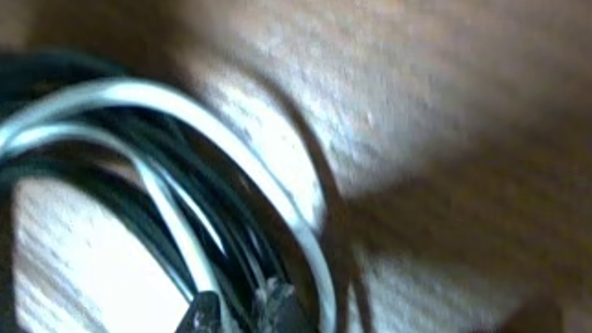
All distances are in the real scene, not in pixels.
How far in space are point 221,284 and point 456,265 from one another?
44mm

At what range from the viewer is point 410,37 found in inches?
4.14

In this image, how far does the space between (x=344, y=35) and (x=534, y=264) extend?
0.051 m

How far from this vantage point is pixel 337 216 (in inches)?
4.49

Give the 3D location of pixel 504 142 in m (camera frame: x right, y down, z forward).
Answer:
(0.035, -0.004, 0.104)

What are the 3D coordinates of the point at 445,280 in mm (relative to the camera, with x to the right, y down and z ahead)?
(26, 20, 111)

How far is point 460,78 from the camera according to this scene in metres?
0.104

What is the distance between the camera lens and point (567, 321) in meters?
0.106

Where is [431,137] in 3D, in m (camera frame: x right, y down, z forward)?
(0.023, -0.005, 0.107)

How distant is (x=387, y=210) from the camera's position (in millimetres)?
111

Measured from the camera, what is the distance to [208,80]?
116 millimetres

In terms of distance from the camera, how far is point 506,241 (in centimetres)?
10.7

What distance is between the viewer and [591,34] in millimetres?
98

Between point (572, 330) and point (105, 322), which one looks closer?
point (572, 330)

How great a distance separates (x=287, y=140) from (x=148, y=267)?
0.042 metres

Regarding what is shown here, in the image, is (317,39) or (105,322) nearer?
(317,39)

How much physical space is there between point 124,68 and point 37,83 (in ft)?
0.069

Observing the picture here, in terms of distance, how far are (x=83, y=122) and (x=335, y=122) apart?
5.2 cm

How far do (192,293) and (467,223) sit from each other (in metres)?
0.056

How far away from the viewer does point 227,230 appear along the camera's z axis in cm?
11.6
